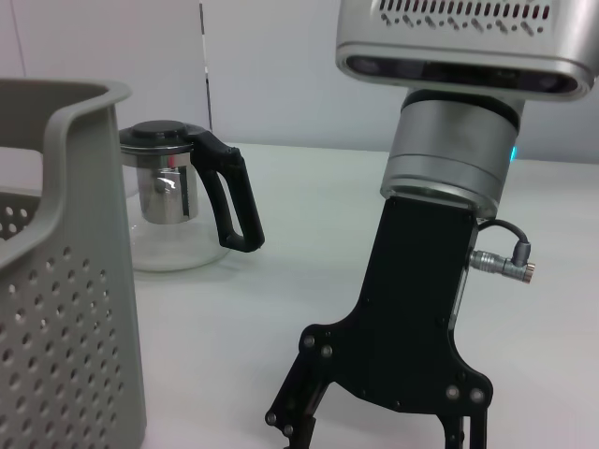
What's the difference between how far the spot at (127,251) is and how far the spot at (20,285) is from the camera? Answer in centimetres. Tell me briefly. About 7.2 cm further away.
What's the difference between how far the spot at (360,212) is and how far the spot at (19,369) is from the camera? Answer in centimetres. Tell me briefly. About 42.4 cm further away.
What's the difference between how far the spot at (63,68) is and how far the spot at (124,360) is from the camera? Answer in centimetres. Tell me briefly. About 29.1 cm further away.
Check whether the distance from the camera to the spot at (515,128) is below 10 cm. no
